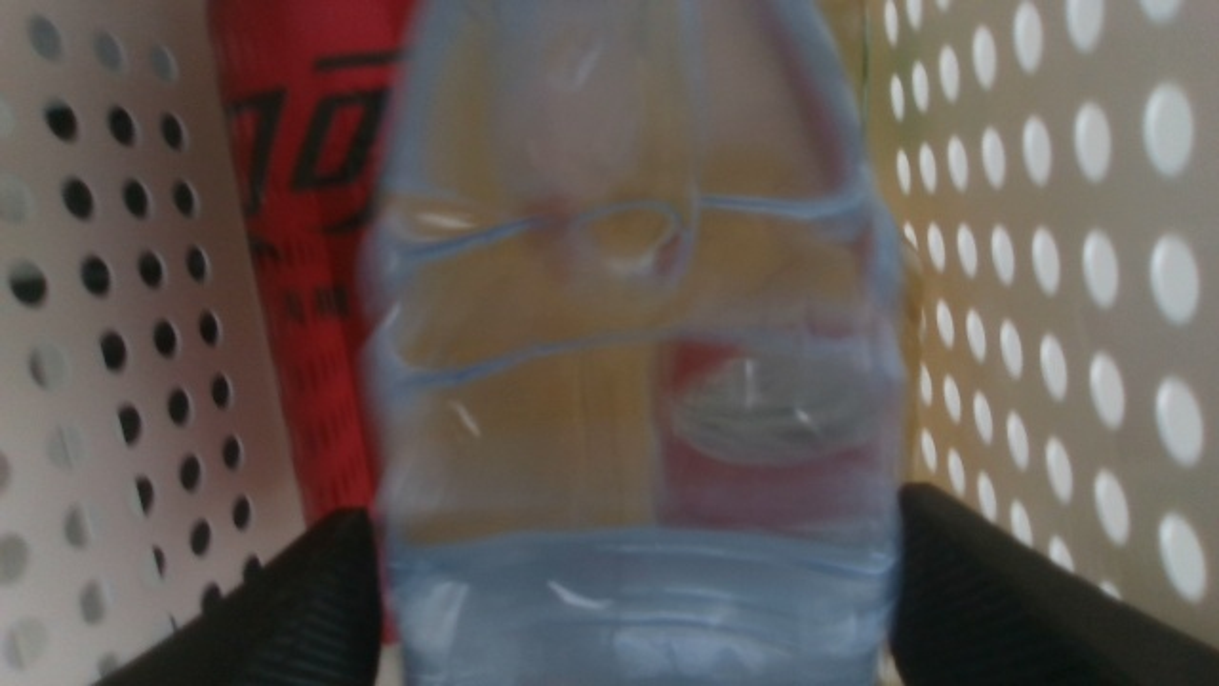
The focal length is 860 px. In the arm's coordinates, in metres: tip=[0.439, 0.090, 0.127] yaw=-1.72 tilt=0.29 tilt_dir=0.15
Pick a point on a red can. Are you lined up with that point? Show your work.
Red can: pixel (307, 212)
Where the gripper would land: (641, 558)
Error right in the image: about -0.082 m
Error up in the image: about 0.056 m
Image right, in the arm's axes = (cos(yaw), sin(yaw)) = (cos(-1.72), sin(-1.72)) = (-0.149, -0.989)
Image up, in the arm's axes = (-sin(yaw), cos(yaw)) = (0.989, -0.149)
Move = error right * image right + error up * image up = -0.082 * (-0.149, -0.989) + 0.056 * (0.989, -0.149) = (0.068, 0.073) m
Goal = tip + move = (0.439, 0.090) + (0.068, 0.073) = (0.507, 0.163) m
Length of the move = sqrt(0.068^2 + 0.073^2) = 0.100 m
Lined up (within 0.02 m)? 0.100 >= 0.02, so no
